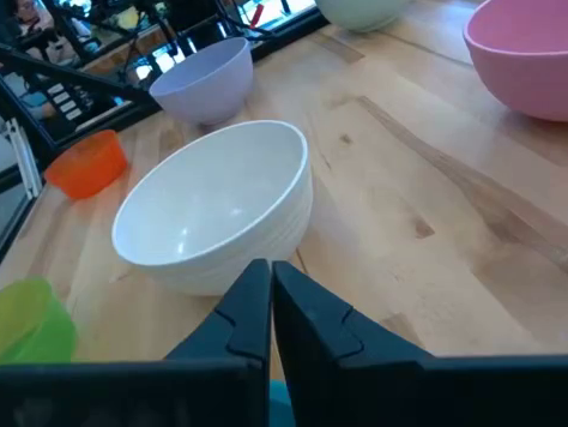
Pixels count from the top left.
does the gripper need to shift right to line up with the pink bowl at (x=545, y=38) Yes
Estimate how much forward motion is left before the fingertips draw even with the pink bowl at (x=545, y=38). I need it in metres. Roughly 0.233 m.
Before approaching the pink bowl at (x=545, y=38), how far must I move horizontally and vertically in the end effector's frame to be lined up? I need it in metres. Right by 0.226 m / up by 0.074 m.
